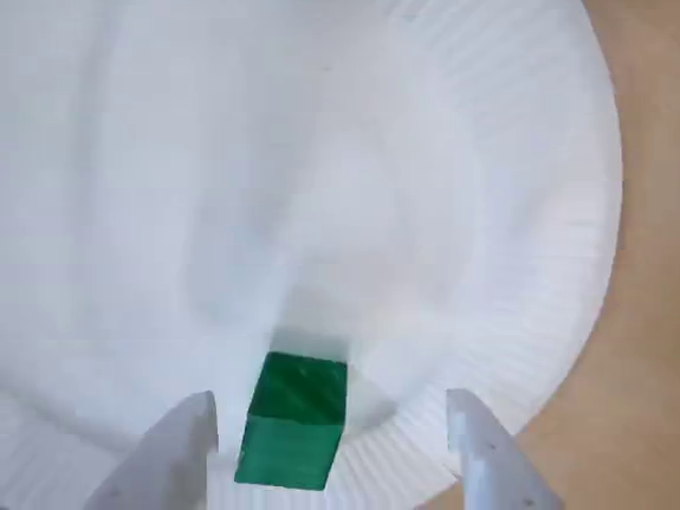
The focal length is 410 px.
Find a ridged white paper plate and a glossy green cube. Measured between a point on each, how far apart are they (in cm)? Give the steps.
Ridged white paper plate: at (442, 57), depth ≈ 9.3 cm
Glossy green cube: at (298, 408), depth ≈ 10.5 cm
Offset across the image ≈ 9.1 cm
Depth offset = 10.5 - 9.3 = 1.2 cm
Distance = sqrt(offset across the image^2 + depth offset^2) = sqrt(9.1^2 + 1.2^2) = 9.2 cm
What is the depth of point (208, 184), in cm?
9.7
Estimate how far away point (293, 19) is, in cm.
8.7
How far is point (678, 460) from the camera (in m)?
0.15
